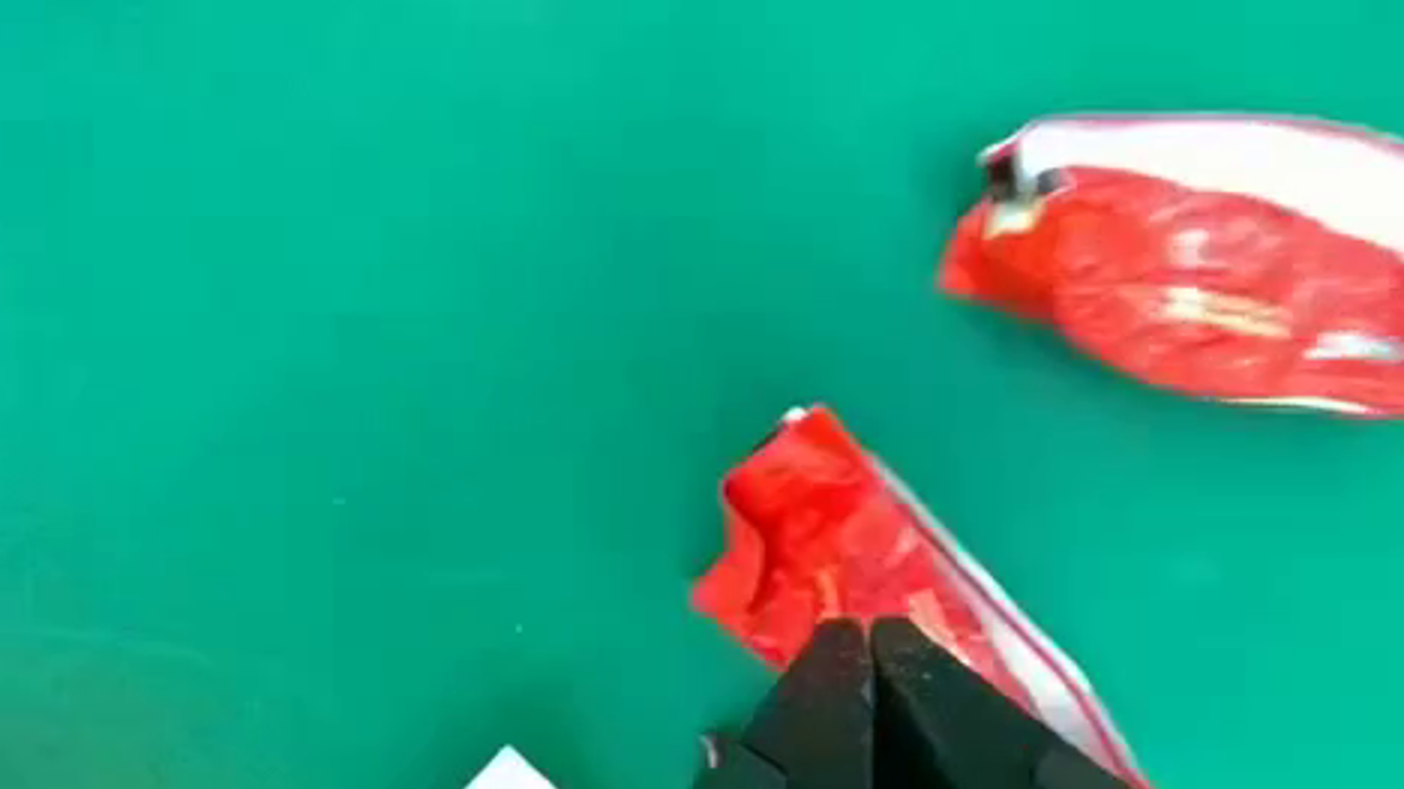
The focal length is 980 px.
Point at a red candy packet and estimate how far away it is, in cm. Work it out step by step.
Location: (1276, 259)
Endpoints: (1304, 403), (1357, 129)
Span in the image = √((1357 − 1304)² + (403 − 129)²) = 279 px
Physical span ≈ 3.7 cm
Distance from the camera = focal length × physical span / span in the image = 980 × 3.7 / 279 = 13.0 cm
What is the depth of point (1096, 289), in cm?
11.9
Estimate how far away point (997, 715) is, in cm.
8.0
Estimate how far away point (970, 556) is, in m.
0.146
